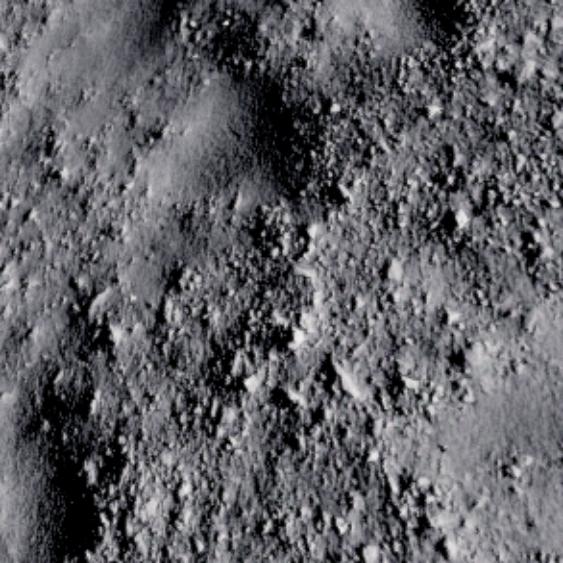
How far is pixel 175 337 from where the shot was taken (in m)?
3.12

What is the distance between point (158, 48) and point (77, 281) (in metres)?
1.70

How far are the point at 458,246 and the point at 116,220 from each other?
1947 mm

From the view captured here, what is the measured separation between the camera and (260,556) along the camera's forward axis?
2.56 metres

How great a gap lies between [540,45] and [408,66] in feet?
1.98

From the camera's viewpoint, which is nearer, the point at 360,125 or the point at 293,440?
the point at 293,440

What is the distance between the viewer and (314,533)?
2.53 m

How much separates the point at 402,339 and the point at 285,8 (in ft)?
7.33

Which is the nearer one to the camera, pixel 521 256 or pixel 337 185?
pixel 521 256

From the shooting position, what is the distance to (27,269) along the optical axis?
372cm

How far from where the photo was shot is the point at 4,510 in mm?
3089

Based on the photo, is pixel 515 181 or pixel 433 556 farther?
pixel 515 181

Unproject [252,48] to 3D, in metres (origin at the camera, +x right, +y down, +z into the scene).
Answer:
(-0.19, -1.42, 3.72)

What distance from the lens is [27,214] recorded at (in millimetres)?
3912

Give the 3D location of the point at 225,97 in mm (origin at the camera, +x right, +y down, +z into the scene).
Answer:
(-348, -1109, 3649)

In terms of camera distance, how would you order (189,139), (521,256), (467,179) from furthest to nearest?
(189,139) → (467,179) → (521,256)

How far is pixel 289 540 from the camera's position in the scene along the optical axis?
2548mm

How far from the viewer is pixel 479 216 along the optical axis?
9.19 ft

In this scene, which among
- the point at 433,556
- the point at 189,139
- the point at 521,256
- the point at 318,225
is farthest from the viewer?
the point at 189,139

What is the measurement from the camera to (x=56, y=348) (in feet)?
11.1

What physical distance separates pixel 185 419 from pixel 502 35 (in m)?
2.42

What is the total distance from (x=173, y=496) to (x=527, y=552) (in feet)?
4.72

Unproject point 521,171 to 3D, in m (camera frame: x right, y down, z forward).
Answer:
(1.03, -0.48, 2.81)
